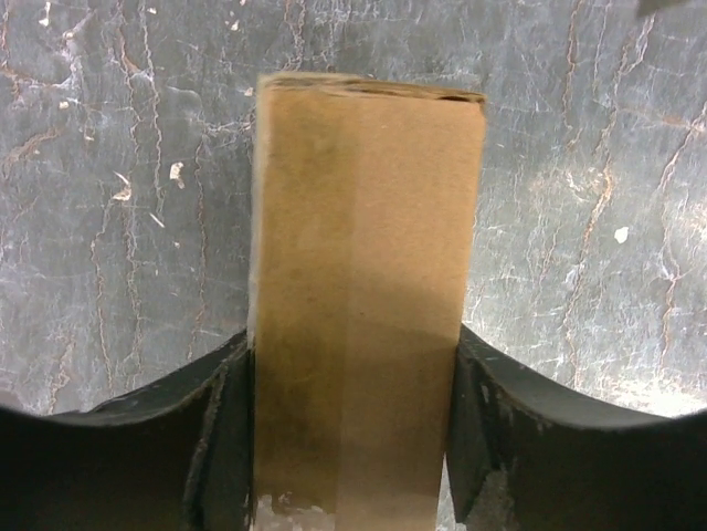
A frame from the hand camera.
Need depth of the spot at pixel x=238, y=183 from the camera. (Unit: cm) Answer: Somewhere near 19 centimetres.
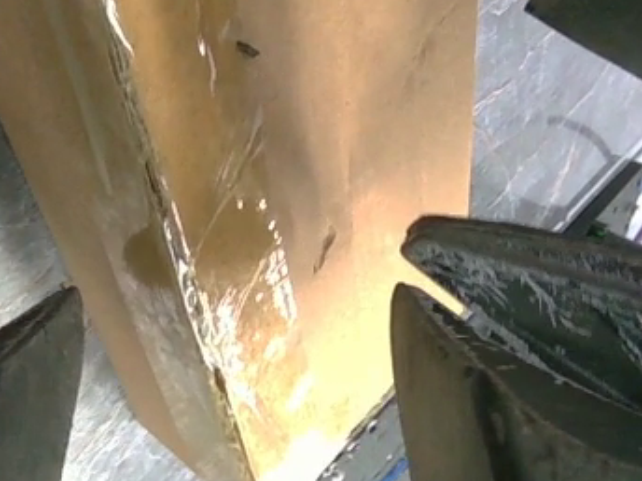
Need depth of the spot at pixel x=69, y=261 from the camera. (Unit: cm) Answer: Somewhere near 16 centimetres.
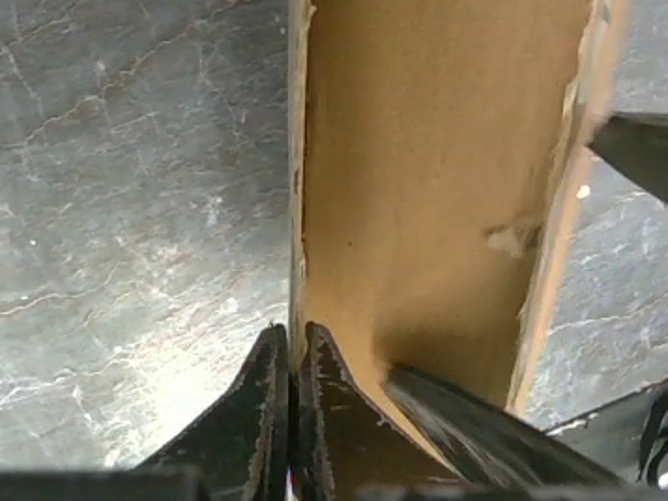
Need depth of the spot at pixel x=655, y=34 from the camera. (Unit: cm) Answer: Somewhere near 30 centimetres.
